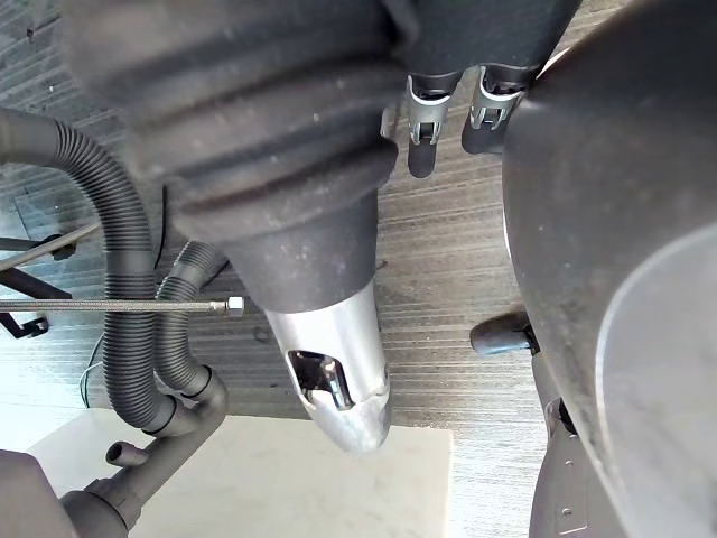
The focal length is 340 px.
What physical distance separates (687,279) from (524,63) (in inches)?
2.27

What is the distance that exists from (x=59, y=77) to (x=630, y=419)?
1.013 meters

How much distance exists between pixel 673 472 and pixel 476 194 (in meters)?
0.556

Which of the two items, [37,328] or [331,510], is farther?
[37,328]

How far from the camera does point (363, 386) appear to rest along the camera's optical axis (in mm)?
92

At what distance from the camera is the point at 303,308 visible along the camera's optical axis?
65 millimetres

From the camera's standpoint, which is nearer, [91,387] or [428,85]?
[428,85]

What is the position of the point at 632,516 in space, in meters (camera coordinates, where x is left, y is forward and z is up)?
(-0.065, 0.076, -0.054)

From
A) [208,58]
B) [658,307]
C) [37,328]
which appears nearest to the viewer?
[208,58]

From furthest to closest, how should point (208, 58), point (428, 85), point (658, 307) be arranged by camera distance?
point (428, 85), point (658, 307), point (208, 58)

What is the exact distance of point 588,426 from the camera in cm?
8.5

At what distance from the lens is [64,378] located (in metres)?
0.958

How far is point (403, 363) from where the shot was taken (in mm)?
698

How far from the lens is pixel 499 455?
704 mm

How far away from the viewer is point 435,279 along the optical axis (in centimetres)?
63.6

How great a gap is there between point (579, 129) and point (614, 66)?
0.050ft

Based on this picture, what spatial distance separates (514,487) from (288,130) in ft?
2.889

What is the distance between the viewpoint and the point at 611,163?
6.9 centimetres

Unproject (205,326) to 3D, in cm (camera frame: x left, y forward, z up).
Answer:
(33.3, 78.2, -10.3)

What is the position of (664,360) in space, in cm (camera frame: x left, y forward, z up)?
(-6.2, 6.6, -1.5)

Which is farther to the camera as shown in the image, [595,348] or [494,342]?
[494,342]

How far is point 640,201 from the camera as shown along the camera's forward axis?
0.208 feet

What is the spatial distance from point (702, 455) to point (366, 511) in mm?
649
